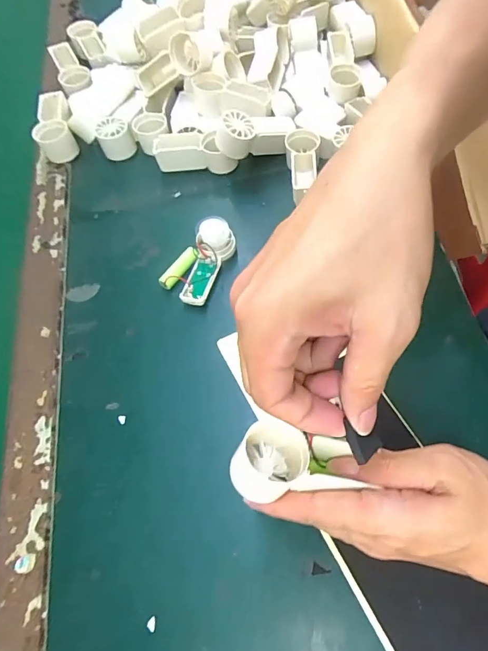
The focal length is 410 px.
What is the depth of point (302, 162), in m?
0.449
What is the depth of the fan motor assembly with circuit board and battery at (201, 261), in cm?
41.4
